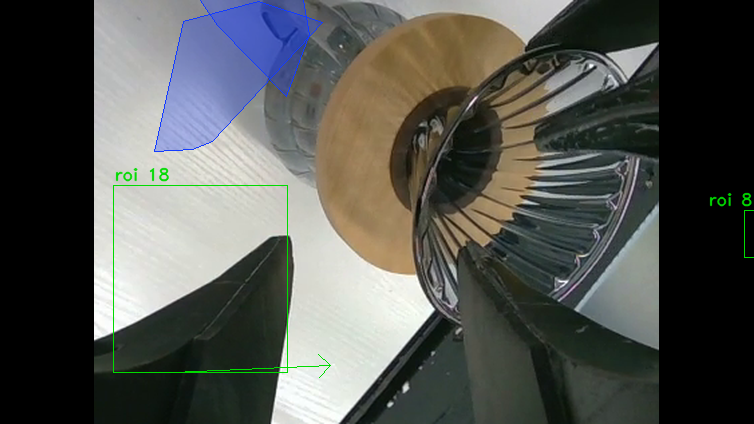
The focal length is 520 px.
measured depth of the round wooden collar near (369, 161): 21.4 cm.
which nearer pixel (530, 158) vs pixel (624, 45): Pixel (624, 45).
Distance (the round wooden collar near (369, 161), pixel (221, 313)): 13.1 cm.
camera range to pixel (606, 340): 8.2 cm.
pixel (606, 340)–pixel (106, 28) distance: 25.0 cm.
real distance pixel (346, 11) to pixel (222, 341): 23.3 cm.
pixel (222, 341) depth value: 8.7 cm.
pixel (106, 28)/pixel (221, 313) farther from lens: Pixel (106, 28).
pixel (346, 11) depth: 28.0 cm.
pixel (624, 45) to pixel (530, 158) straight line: 6.5 cm.
